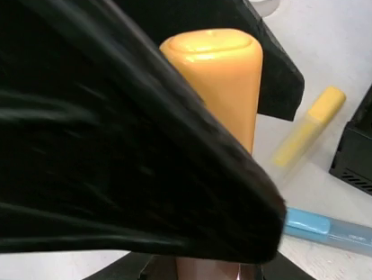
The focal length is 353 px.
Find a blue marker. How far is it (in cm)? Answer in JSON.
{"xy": [351, 236], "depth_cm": 30.1}
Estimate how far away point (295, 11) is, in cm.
41.2
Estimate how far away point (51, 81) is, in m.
0.05
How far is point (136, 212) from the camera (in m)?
0.06
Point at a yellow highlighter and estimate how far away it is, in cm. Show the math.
Location: (311, 126)
Edge pixels: (293, 126), (315, 142)
Apparent size = √((315 - 293)² + (142 - 126)²) = 27 px
Physical size ≈ 2.6 cm
Distance = focal length · physical size / apparent size = 353 · 2.6 / 27 = 34.0 cm
